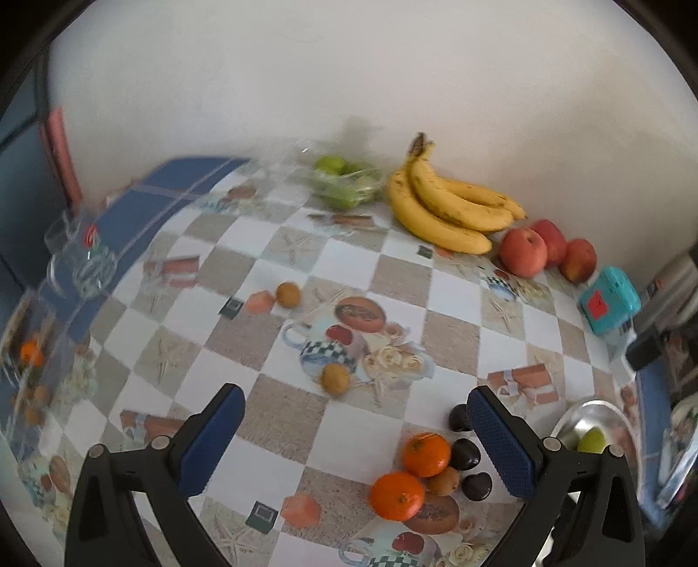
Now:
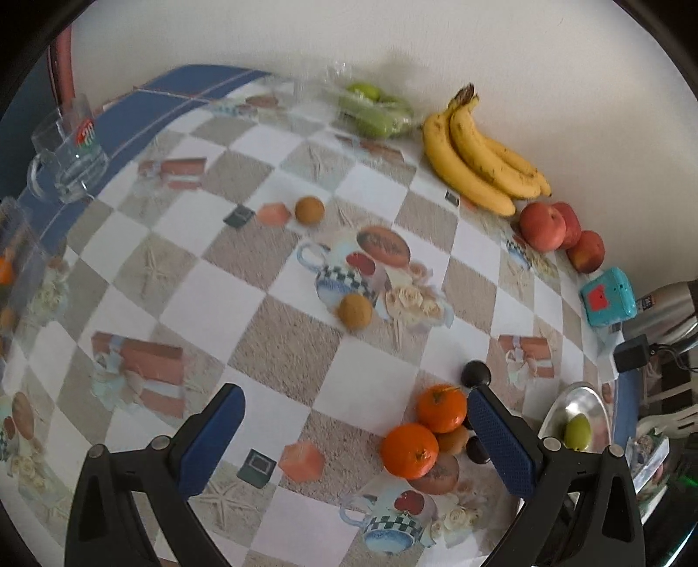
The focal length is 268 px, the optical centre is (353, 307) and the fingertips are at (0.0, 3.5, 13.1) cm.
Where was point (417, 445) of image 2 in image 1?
[399, 490]
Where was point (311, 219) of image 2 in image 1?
[291, 303]
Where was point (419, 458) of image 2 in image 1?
[402, 501]
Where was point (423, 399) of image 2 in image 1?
[406, 449]
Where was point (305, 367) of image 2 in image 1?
[297, 431]
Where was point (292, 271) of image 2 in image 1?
[280, 350]
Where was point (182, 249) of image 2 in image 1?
[187, 340]
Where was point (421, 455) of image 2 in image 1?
[402, 499]
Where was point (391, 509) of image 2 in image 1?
[389, 550]
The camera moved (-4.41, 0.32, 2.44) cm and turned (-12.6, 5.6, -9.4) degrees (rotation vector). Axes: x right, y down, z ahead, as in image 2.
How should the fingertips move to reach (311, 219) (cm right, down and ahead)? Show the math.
Same point in image 1: (291, 303)
Lens distortion: small
Corrected for the turn = (291, 303) rotated by (12.6, -5.6, 9.4) degrees = (267, 229)
Shift in x = 267 − 311 = -44 px
Pixels from centre = 267 − 353 = -86 px
Depth = (focal length × move right − pixels from centre × move ahead) / shift = (268 × (-4.41) − (-86) × 2.44) / (-44) = (-1181.88 − (-209.84)) / (-44) = -972.04 / (-44) = 22.1 cm
Right of the camera ≈ -3.6 cm
Down from the camera ≈ -7.5 cm
Offset = (right, down, depth) − fingertips = (-3.6, -7.5, 22.1) − (0.0, 3.5, 13.1) = (-3.6, -11.0, 9.0) cm
Between the fingers? no
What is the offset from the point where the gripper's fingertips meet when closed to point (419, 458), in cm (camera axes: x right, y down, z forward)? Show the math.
Same point in image 1: (402, 501)
Lens distortion: too large to triangulate
Depth ≈ 14.7 cm
Right of the camera ≈ 4.2 cm
Down from the camera ≈ 9.6 cm
Offset = (right, down, depth) − fingertips = (4.2, 9.6, 14.7) − (0.0, 3.5, 13.1) = (4.2, 6.1, 1.6) cm
Between the fingers? no
